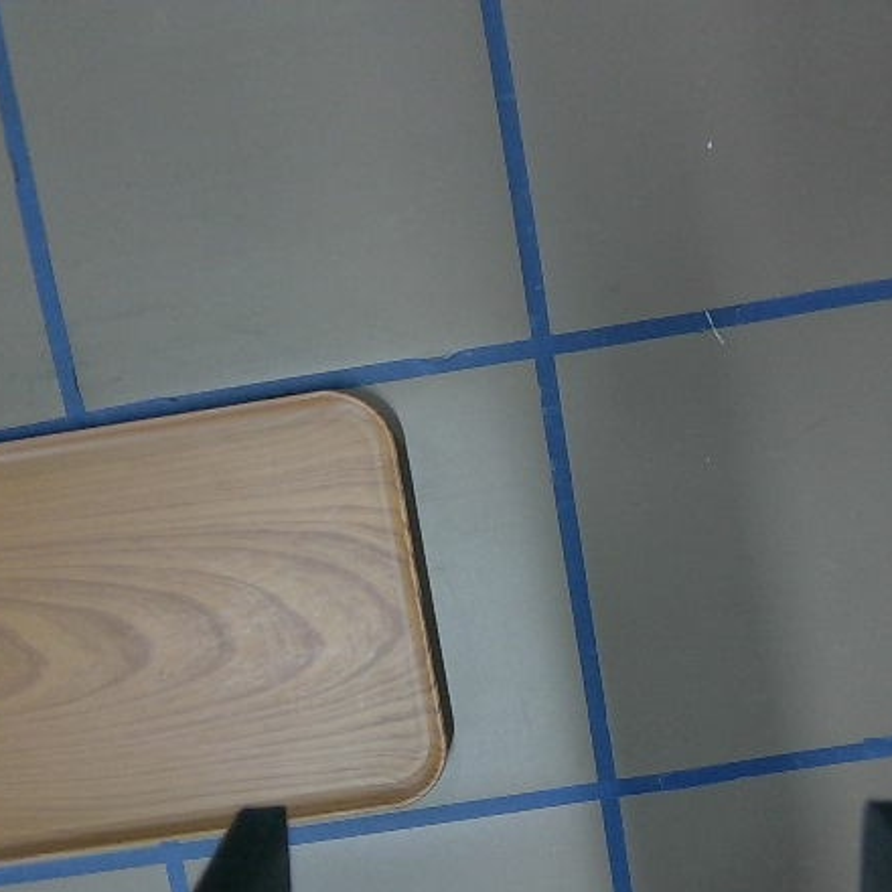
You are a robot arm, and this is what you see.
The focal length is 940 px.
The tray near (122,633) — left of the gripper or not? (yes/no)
Yes
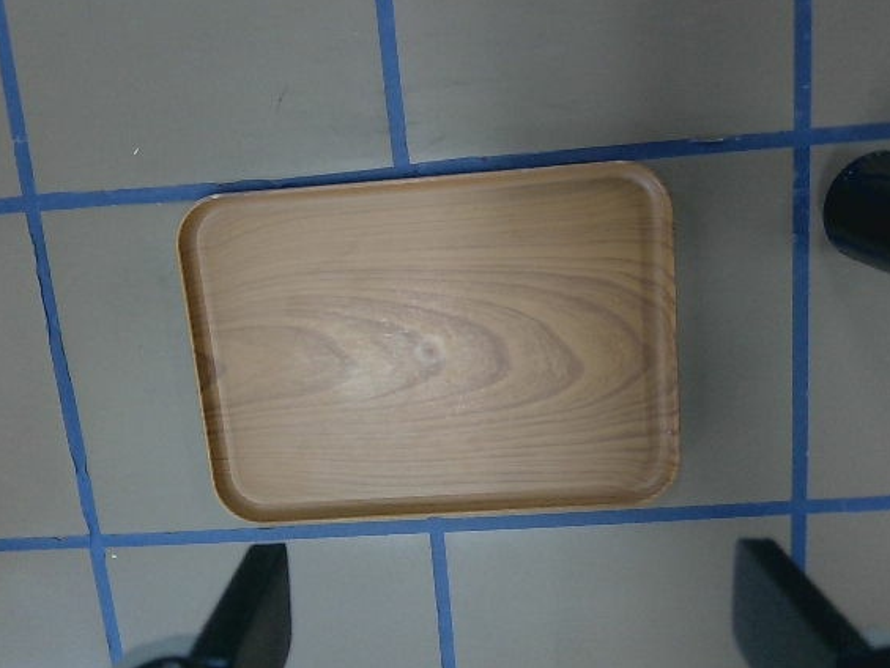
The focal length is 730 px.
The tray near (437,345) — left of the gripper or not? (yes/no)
Yes
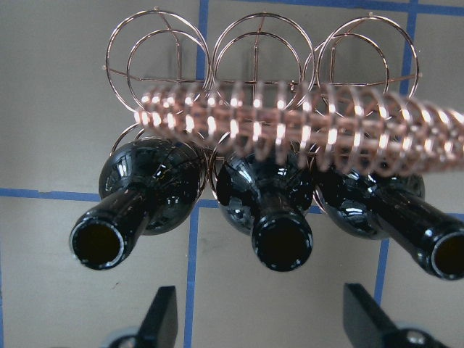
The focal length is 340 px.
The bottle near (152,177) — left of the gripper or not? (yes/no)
Yes
